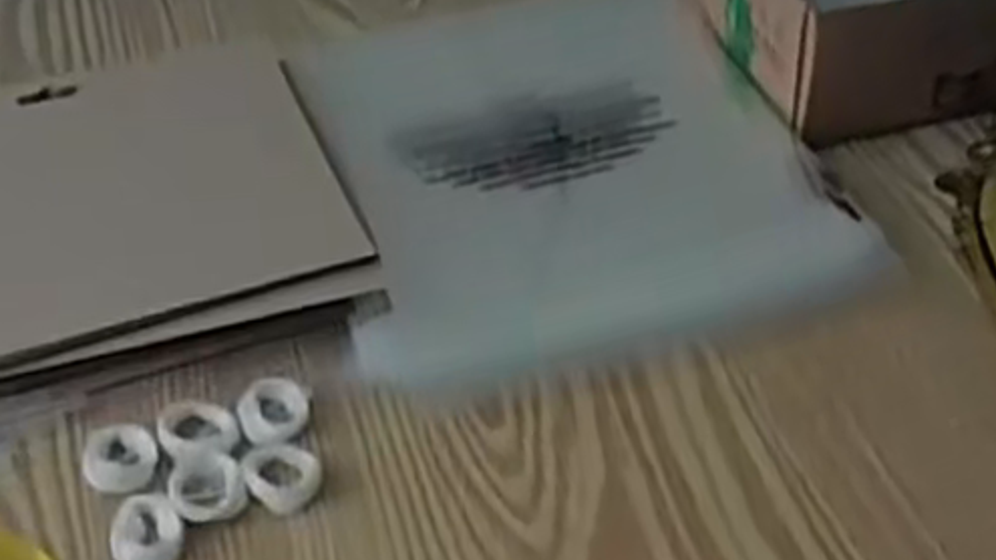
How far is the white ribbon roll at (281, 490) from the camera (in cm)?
43.4
